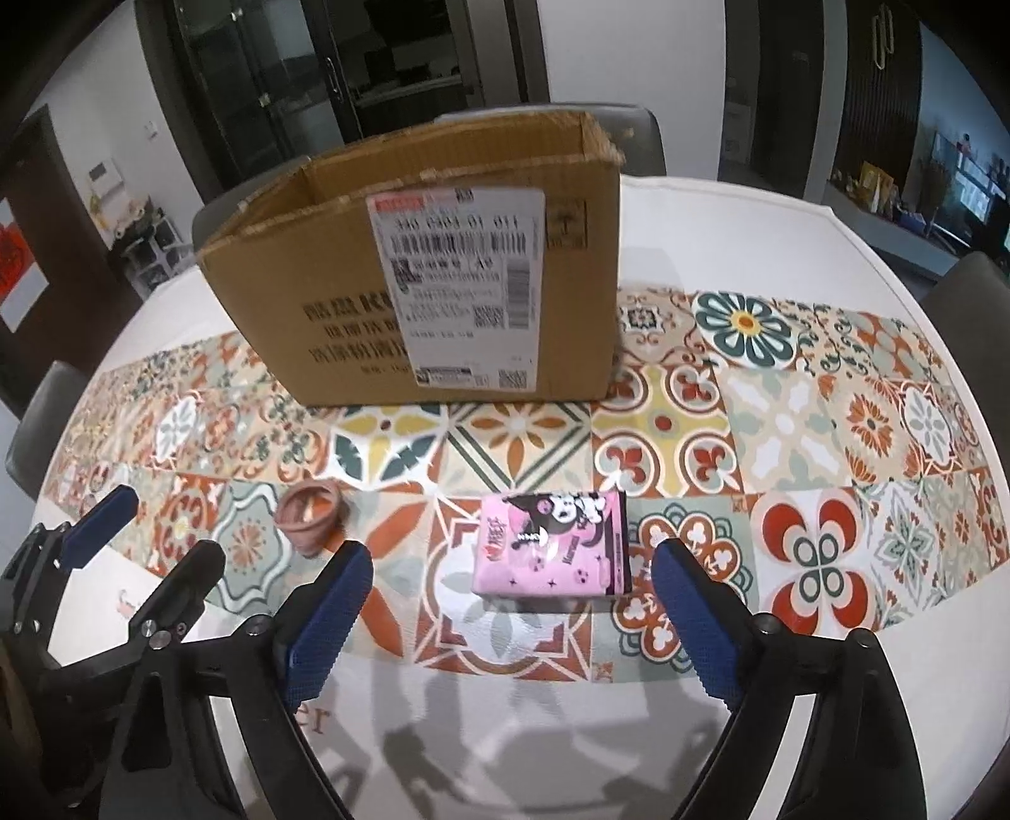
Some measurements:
Q: The pink tissue pack vs the white shipping label: which is smaller in real life?
A: the pink tissue pack
Q: The pink tissue pack remains still. In the picture, must the white shipping label travel down or up to get to it?
A: down
